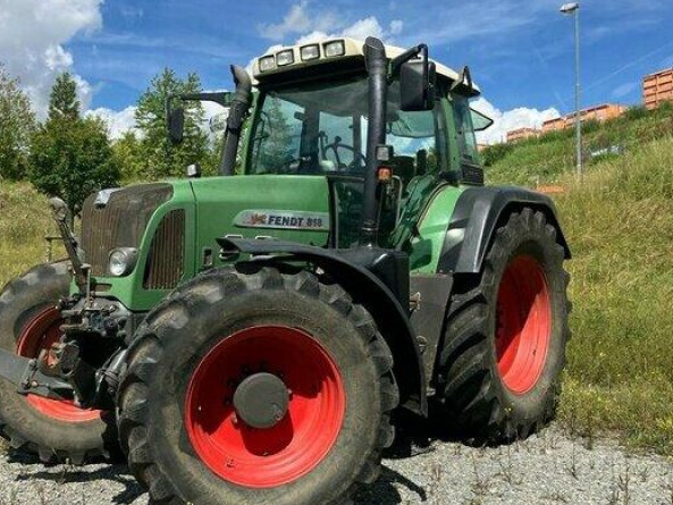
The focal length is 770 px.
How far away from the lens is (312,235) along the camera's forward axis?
14.7 ft

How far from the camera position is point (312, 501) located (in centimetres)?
338

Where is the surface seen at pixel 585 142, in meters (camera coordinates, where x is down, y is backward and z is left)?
(-3.79, -26.78, -8.56)

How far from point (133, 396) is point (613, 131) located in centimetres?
2526

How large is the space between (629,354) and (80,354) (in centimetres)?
471

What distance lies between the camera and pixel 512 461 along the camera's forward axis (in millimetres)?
4507

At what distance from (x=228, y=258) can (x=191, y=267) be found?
21 centimetres

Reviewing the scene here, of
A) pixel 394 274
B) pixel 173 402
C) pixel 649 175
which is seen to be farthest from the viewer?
pixel 649 175

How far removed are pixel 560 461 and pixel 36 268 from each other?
3.43 m

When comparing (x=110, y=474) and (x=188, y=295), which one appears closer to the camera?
(x=188, y=295)

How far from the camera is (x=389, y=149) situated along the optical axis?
4.45 m

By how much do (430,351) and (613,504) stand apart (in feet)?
4.33

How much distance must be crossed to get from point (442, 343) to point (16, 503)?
2.55 meters

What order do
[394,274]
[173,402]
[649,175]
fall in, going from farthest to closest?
[649,175]
[394,274]
[173,402]

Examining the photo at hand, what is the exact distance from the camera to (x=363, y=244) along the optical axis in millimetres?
4421

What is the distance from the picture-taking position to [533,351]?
5642 mm

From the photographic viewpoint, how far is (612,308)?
27.9ft

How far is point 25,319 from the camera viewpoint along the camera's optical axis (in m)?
4.78

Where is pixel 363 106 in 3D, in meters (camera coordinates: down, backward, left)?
(-0.91, -4.81, -0.17)

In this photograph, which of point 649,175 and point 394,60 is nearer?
point 394,60

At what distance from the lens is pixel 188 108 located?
5747 mm

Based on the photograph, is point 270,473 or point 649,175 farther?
point 649,175

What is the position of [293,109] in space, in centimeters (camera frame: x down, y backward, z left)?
(-95, -511, 29)
